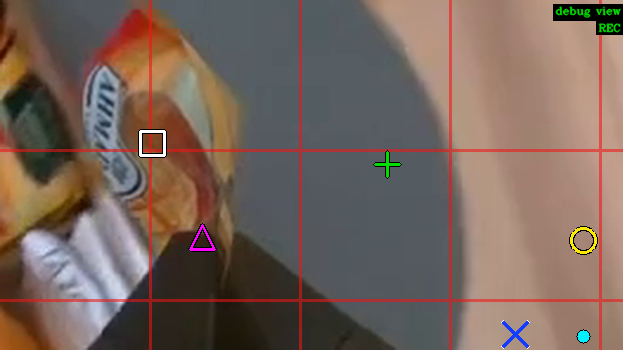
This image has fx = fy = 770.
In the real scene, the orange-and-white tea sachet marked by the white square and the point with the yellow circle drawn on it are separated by 264 mm, point to point.
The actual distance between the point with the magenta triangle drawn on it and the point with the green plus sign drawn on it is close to 257 mm.
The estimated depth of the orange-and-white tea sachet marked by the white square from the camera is 124 mm.
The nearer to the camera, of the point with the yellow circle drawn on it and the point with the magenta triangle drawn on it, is the point with the magenta triangle drawn on it.
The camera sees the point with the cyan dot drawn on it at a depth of 340 mm.
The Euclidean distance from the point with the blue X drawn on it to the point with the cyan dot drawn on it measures 25 mm.
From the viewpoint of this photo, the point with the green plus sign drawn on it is 355 mm away.
